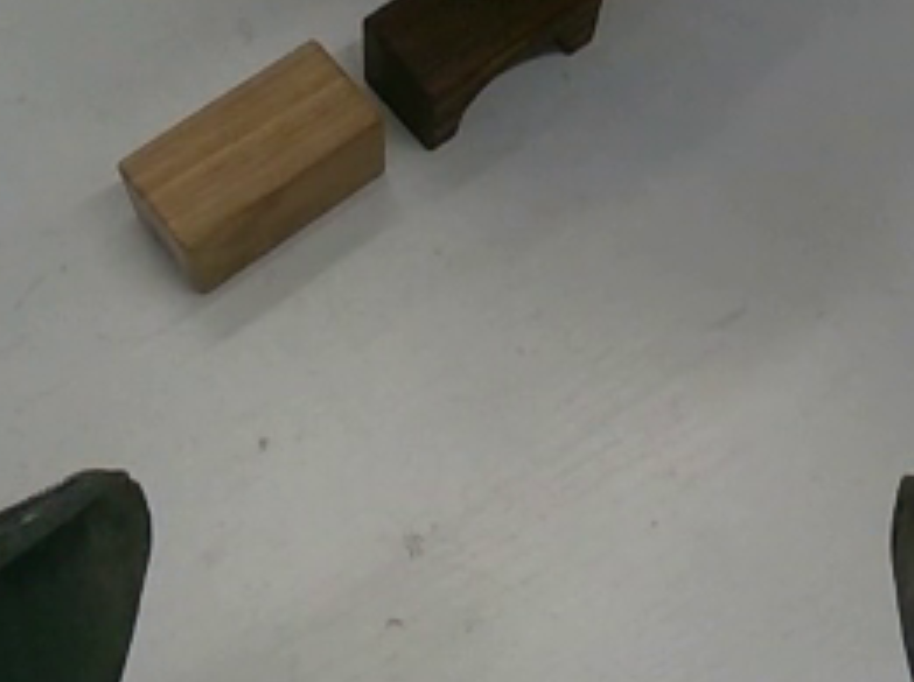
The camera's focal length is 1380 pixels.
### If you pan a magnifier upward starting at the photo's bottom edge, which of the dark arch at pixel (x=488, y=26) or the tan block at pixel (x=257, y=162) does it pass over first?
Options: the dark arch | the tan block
the tan block

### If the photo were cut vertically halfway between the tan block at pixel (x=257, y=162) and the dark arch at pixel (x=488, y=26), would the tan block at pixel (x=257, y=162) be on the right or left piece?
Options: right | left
left

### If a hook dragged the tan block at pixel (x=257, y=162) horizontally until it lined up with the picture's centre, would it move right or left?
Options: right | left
right

